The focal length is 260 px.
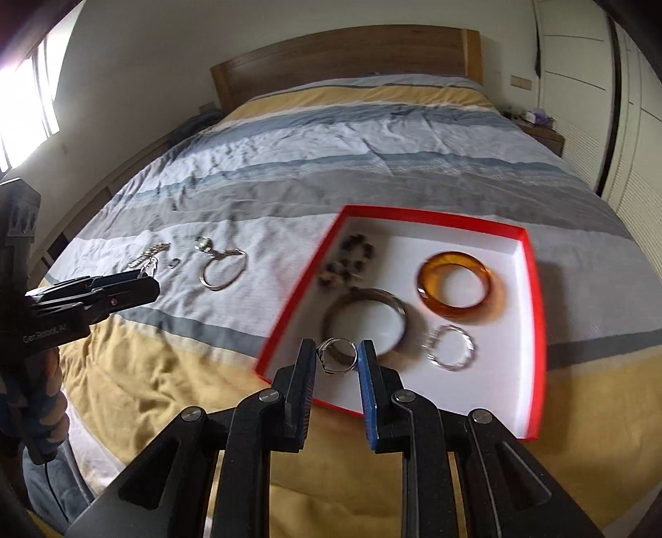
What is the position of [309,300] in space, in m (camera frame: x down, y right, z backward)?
(0.017, -0.025, -0.232)

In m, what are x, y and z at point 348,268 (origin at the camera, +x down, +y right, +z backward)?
(-0.014, 0.012, -0.261)

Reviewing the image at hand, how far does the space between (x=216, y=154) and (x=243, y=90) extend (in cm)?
116.4

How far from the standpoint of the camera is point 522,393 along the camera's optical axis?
5.68 inches

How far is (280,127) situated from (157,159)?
673 millimetres

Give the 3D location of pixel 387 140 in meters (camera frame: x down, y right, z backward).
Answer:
(-0.341, 0.122, -0.540)

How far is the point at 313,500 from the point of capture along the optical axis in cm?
12.9

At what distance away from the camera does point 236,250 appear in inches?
12.82

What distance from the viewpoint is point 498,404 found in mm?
151

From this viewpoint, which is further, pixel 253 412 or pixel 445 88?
pixel 445 88

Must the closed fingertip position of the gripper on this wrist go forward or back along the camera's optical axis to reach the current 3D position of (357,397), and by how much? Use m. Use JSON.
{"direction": "forward", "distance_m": 0.052}

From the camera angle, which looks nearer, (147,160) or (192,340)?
(192,340)

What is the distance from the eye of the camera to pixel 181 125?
1.507m

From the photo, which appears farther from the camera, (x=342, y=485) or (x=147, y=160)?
(x=147, y=160)

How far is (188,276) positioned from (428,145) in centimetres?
53.8

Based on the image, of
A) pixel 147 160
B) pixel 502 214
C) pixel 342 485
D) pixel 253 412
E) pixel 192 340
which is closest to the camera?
pixel 253 412

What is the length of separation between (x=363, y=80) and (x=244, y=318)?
1411mm

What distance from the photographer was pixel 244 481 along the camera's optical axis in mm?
39

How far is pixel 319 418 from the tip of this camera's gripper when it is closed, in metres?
0.072

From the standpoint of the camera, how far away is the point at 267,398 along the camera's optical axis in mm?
71

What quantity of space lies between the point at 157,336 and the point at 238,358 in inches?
4.91

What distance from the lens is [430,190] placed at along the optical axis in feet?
1.127

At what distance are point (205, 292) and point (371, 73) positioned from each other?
1.636 meters

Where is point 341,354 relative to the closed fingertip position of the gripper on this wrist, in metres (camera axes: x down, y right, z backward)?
(0.023, 0.002, -0.076)

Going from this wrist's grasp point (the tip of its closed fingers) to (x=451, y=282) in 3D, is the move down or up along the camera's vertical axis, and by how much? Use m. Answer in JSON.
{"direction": "up", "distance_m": 0.036}

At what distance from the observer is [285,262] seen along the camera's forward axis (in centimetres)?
28.9

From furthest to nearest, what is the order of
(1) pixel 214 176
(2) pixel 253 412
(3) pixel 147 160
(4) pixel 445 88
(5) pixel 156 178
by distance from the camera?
(3) pixel 147 160 > (4) pixel 445 88 > (5) pixel 156 178 > (1) pixel 214 176 > (2) pixel 253 412
